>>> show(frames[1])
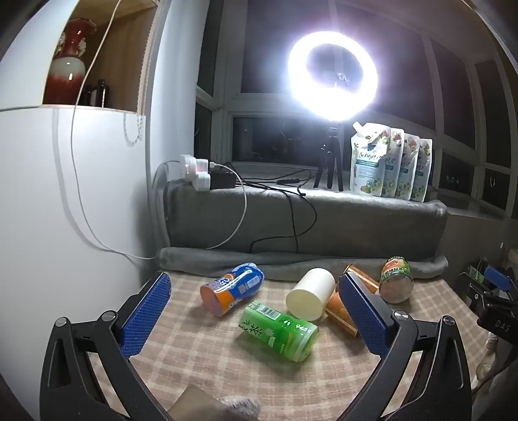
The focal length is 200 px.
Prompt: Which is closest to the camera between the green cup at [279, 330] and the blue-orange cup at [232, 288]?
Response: Looking at the green cup at [279, 330] and the blue-orange cup at [232, 288], the camera sits closer to the green cup.

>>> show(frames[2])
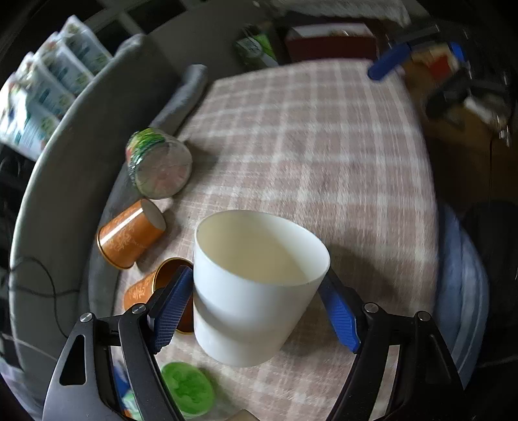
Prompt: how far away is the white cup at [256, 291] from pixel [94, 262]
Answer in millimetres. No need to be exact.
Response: The straight-line distance between pixel [94, 262] and the white cup at [256, 291] is 295 millimeters.

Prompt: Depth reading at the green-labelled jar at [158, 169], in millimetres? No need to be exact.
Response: The camera's distance to the green-labelled jar at [158, 169] comes out to 217 millimeters.

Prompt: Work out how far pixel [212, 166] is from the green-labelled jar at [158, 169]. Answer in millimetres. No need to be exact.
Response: The actual distance between pixel [212, 166] and the green-labelled jar at [158, 169] is close to 71 millimeters.

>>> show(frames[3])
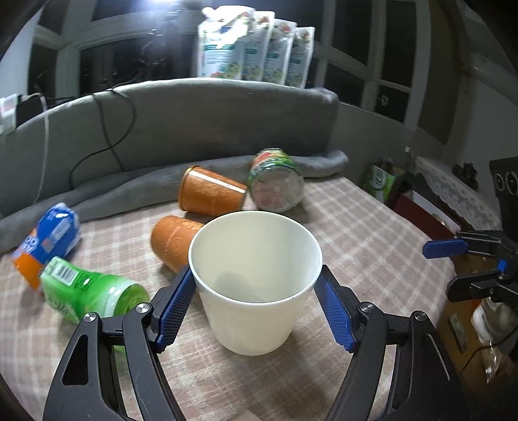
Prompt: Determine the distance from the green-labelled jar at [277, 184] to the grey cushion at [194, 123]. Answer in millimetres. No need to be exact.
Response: Measured in 3D, the distance from the green-labelled jar at [277, 184] to the grey cushion at [194, 123] is 174 millimeters.

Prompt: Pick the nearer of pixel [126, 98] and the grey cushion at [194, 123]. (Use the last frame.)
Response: Out of pixel [126, 98] and the grey cushion at [194, 123], closest to the camera is pixel [126, 98].

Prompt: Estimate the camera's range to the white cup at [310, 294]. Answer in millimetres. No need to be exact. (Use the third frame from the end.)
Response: From where the picture was taken, the white cup at [310, 294] is about 308 millimeters away.

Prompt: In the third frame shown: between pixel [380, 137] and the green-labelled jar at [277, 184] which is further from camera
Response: Measured from the camera, the farther of pixel [380, 137] and the green-labelled jar at [277, 184] is pixel [380, 137].

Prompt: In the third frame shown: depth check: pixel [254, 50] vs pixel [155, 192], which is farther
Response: Comparing pixel [155, 192] and pixel [254, 50], the more distant object is pixel [254, 50].

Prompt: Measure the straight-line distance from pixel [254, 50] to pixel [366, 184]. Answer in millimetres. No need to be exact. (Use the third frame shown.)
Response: Pixel [254, 50] and pixel [366, 184] sit about 610 millimeters from each other.

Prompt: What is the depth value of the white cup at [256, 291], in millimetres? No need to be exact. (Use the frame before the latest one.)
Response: The distance from the camera to the white cup at [256, 291] is 72 millimeters.

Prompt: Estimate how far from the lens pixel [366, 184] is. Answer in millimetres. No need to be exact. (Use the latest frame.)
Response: Measured from the camera, pixel [366, 184] is 686 millimeters away.

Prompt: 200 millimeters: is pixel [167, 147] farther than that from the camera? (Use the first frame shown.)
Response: yep

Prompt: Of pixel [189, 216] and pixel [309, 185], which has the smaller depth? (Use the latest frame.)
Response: Checking pixel [189, 216] against pixel [309, 185], the one with less depth is pixel [189, 216].

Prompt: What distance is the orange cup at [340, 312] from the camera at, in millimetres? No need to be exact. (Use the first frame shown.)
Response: The distance from the camera to the orange cup at [340, 312] is 291 millimeters.

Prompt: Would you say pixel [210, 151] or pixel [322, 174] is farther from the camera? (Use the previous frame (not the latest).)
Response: Of pixel [210, 151] and pixel [322, 174], the one sitting further away is pixel [210, 151].

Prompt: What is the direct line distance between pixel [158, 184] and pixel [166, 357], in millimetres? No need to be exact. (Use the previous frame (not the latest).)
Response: The distance from pixel [158, 184] to pixel [166, 357] is 218 millimeters.

